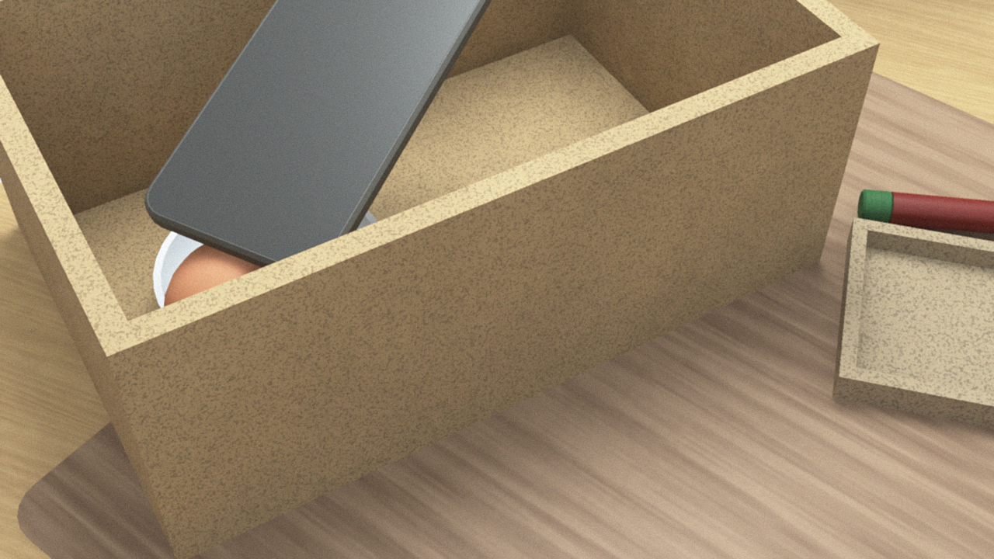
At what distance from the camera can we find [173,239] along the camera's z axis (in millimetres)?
545

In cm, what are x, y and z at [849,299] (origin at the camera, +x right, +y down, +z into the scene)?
(14.7, 0.8, 54.3)

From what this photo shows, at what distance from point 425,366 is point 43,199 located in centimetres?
14.4

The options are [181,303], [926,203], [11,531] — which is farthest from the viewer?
[926,203]

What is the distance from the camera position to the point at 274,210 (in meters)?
0.460

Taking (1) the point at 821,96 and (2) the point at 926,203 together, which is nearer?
(1) the point at 821,96

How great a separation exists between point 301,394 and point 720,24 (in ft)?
0.809

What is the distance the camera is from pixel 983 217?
1.896 ft

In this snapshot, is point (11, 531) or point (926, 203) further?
point (926, 203)

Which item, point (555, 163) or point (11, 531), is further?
point (11, 531)

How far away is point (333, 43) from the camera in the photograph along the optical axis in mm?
494

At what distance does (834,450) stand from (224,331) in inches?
9.67

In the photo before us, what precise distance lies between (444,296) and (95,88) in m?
0.201

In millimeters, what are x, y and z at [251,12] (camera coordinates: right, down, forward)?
(-107, -116, 567)

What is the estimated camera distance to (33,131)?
0.549 metres

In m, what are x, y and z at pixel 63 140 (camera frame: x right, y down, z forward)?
(-0.187, -0.060, 0.560)

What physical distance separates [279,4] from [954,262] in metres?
0.310

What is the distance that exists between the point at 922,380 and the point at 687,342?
0.313 ft

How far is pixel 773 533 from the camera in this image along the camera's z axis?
0.483 meters

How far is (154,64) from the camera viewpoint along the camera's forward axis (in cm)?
55.8

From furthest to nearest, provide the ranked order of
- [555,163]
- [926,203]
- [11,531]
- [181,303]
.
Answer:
1. [926,203]
2. [11,531]
3. [555,163]
4. [181,303]

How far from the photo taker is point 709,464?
0.504 metres

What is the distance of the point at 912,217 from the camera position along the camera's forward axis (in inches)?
22.90
